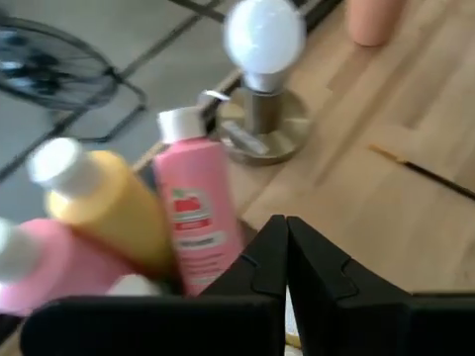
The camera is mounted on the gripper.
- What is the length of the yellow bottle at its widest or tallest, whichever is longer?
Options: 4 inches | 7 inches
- 4 inches
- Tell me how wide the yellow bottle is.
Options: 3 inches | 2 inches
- 2 inches
